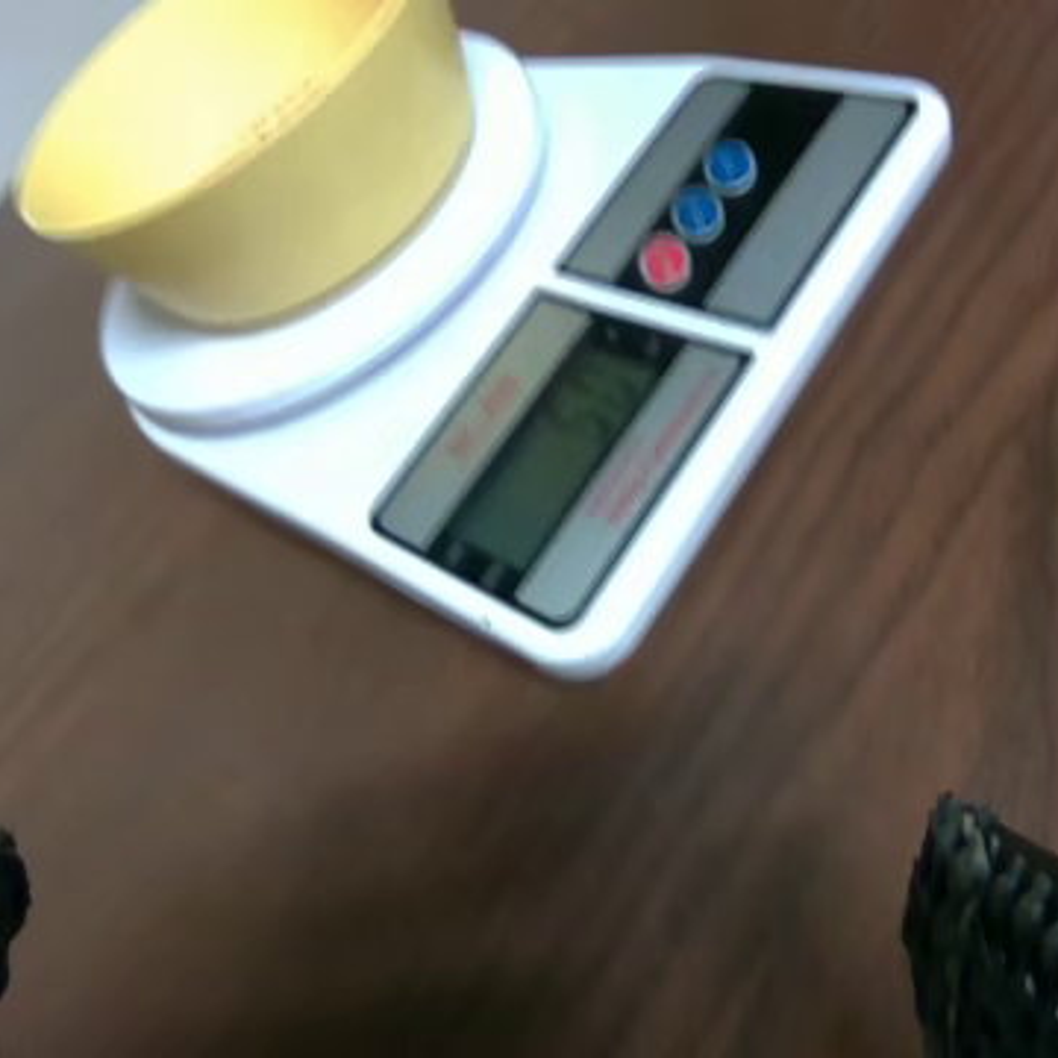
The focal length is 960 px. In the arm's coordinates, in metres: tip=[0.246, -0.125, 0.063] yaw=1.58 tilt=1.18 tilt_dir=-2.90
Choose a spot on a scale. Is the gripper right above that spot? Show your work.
Scale: at (562, 442)
Going straight down, the gripper lands at: (689, 1007)
Offset right in the picture ≈ -0.006 m
Offset up in the picture ≈ 0.103 m
Picture right, in the arm's axes = (cos(yaw), sin(yaw)) = (cos(1.58), sin(1.58)) = (-0.009, 1.000)
Picture up, in the arm's axes = (-sin(yaw), cos(yaw)) = (-1.000, -0.009)
Move = offset right × picture right + offset up × picture up = -0.006 × (-0.009, 1.000) + 0.103 × (-1.000, -0.009) = (-0.103, -0.007) m
New position = tip + move = (0.246, -0.125) + (-0.103, -0.007) = (0.143, -0.132) m
Length of the move = √((-0.103)² + (-0.007)²) = 0.103 m
Lined up (within 0.02 m)? 0.103 ≥ 0.02, so no
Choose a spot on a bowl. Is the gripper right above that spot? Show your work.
Bowl: at (248, 154)
Going straight down, the gripper lands at: (689, 1007)
Offset right in the picture ≈ -0.041 m
Offset up in the picture ≈ 0.140 m
Picture right, in the arm's axes = (cos(yaw), sin(yaw)) = (cos(1.58), sin(1.58)) = (-0.009, 1.000)
Picture up, in the arm's axes = (-sin(yaw), cos(yaw)) = (-1.000, -0.009)
Move = offset right × picture right + offset up × picture up = -0.041 × (-0.009, 1.000) + 0.140 × (-1.000, -0.009) = (-0.140, -0.042) m
New position = tip + move = (0.246, -0.125) + (-0.140, -0.042) = (0.106, -0.167) m
Length of the move = √((-0.140)² + (-0.042)²) = 0.146 m
Lined up (within 0.02 m)? 0.146 ≥ 0.02, so no
